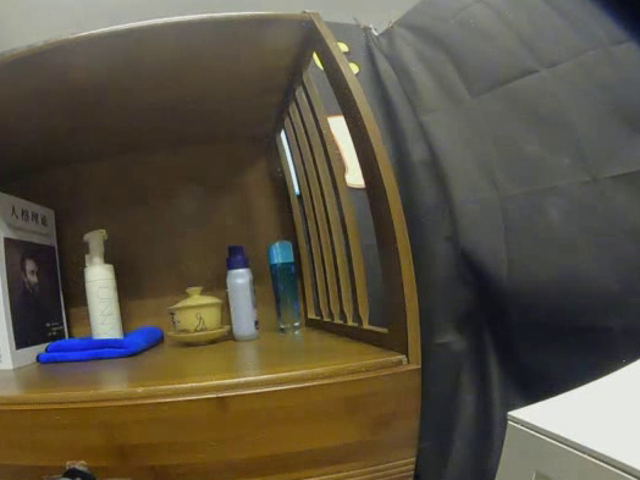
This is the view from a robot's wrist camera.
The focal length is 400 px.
How much is the distance from the small lidded cup at (197,313) to the white pump bottle at (101,288)?
A) 14.1 cm B) 9.2 cm C) 21.7 cm
A)
How much is the distance from the blue cloth at (100,346) to the surface at (303,89)?
A) 44.2 cm B) 67.1 cm
A)
How much is the distance from the surface at (396,103) to the surface at (6,197)?
A) 133.7 cm B) 222.1 cm
A)
How much is the distance from the surface at (259,58) to the surface at (205,89)?
A) 9.8 cm B) 4.7 cm
A)
How much is the distance from the surface at (440,231) to the surface at (216,248)?
A) 88.5 cm B) 56.1 cm C) 35.6 cm D) 139.6 cm
A)
